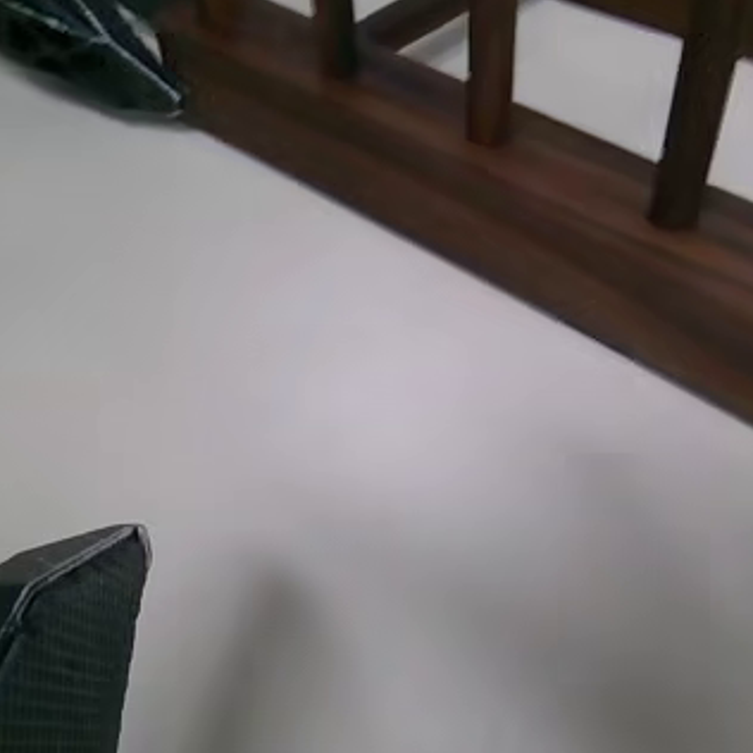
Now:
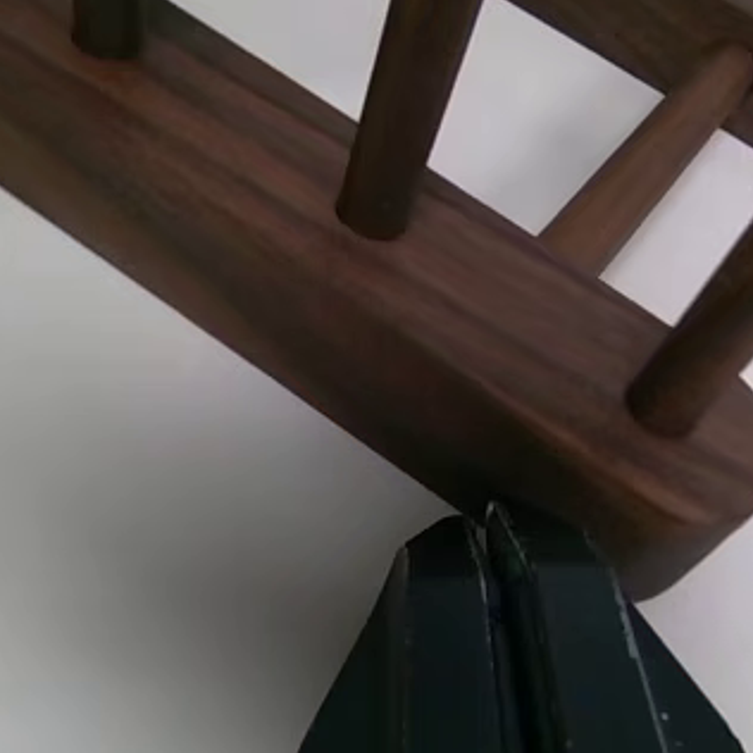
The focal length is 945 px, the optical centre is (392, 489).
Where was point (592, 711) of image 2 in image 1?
on the gripper
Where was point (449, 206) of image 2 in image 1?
on the gripper
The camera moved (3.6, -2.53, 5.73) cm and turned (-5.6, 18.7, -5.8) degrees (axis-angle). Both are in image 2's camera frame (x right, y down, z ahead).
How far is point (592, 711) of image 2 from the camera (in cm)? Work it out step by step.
Same point in image 1: it moves with the camera, so can't triangulate
Estimated depth: about 6.2 cm
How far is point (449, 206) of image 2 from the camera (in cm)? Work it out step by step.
Same point in image 1: it moves with the camera, so can't triangulate
Estimated depth: about 10.2 cm
